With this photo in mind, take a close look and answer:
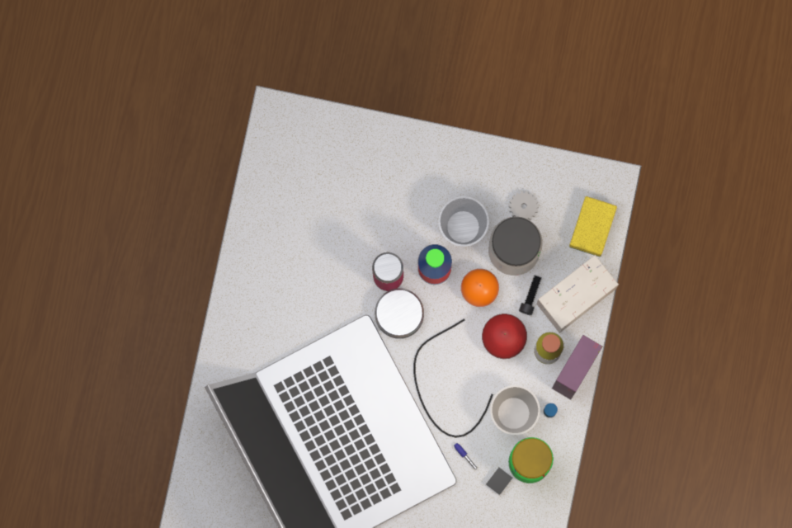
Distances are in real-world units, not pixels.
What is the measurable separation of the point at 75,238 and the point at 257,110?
2.988 ft

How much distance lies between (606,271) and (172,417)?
1.216m

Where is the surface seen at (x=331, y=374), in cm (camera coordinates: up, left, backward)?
(-19.0, 11.1, -549.8)

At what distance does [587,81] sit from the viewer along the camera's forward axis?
6387 millimetres

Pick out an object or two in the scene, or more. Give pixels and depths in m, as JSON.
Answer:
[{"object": "gear", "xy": [525, 200], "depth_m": 5.531}, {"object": "bottle", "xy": [434, 264], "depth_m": 5.380}]

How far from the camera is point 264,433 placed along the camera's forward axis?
5.405m

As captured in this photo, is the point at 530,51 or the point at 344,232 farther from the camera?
the point at 530,51

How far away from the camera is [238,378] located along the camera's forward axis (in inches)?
213.74

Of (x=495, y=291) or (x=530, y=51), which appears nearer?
(x=495, y=291)

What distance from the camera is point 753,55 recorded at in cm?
639.2

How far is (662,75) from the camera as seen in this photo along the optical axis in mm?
6388

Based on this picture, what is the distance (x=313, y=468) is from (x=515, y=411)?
14.21 inches

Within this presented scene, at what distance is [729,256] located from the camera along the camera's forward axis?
20.816 ft

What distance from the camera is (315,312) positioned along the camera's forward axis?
5.524 metres

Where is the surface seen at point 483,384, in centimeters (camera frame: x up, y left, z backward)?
(-20.8, -15.1, -550.8)

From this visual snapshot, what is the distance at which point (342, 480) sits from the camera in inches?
215.62

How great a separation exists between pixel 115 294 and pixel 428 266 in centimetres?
112.3

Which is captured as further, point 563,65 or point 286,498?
point 563,65
